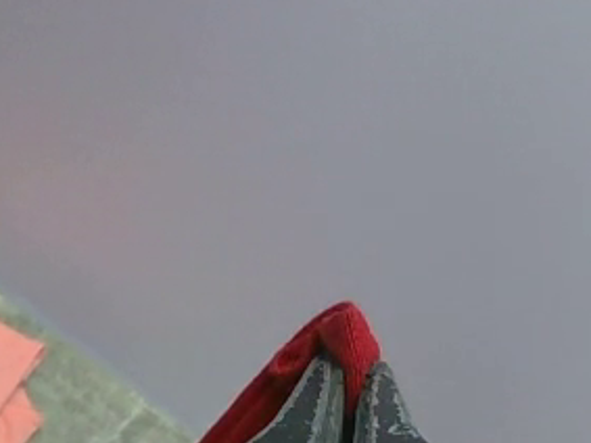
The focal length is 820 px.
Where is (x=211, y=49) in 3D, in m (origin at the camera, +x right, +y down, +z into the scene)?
(-0.059, -0.124, 0.617)

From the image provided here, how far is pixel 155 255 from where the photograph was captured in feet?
2.37

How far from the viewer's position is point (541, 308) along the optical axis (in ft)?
2.18

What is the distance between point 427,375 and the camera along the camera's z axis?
0.73 meters

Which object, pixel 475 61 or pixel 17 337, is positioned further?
pixel 17 337

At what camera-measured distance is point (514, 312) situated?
2.203ft

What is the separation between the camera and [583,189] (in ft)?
1.98

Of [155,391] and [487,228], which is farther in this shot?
[155,391]

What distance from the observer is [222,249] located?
2.313ft

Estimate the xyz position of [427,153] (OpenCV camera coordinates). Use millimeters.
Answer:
(100, -51, 618)

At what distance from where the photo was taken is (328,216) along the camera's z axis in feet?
2.18

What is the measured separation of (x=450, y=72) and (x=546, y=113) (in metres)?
0.08

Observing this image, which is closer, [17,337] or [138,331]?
[17,337]

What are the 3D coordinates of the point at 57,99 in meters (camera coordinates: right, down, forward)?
(-0.183, -0.093, 0.667)

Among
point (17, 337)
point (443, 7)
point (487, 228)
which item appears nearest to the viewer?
point (443, 7)

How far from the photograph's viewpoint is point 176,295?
0.74m

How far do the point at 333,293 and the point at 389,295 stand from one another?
0.05 metres

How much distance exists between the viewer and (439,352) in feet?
2.33

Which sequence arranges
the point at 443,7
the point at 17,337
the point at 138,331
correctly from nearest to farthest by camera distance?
the point at 443,7 → the point at 17,337 → the point at 138,331

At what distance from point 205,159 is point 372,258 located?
15.6 cm

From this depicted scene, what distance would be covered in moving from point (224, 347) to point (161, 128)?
0.22m

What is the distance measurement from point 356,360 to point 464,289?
1.797 ft

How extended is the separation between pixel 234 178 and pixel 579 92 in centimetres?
27.3
